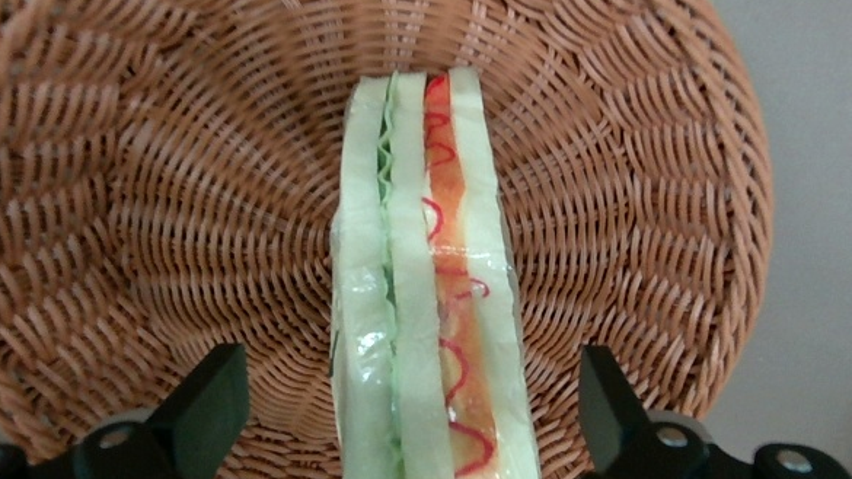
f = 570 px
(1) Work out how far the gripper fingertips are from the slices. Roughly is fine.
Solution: 16 mm
